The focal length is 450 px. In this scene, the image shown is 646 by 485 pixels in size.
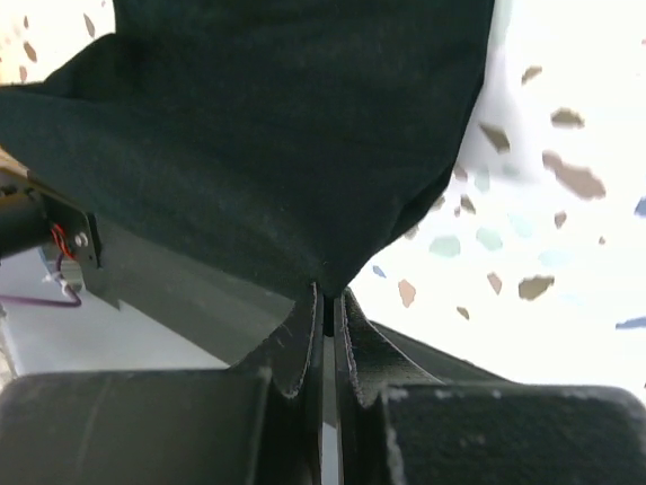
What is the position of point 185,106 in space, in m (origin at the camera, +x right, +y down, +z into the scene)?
(-0.090, -0.089, 0.291)

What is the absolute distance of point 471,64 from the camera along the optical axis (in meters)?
0.198

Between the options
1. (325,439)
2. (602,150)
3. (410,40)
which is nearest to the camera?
(325,439)

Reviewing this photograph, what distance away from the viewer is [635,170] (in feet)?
0.589

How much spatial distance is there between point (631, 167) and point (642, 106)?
25 mm

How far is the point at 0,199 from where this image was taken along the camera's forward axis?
1.526ft

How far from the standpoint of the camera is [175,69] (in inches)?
11.59

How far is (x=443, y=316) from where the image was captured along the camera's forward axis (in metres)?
0.262

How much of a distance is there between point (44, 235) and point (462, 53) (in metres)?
0.479

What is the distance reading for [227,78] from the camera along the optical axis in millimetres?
277

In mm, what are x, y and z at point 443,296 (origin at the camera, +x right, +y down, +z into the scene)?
(70, 31, 257)

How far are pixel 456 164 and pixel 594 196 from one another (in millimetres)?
65

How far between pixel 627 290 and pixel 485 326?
0.243ft

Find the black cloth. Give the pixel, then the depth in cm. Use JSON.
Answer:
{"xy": [281, 132], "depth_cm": 25.7}

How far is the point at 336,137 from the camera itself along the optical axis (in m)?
0.245

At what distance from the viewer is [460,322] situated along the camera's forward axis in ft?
0.844

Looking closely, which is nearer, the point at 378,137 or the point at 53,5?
the point at 378,137

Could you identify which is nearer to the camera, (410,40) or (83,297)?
(410,40)
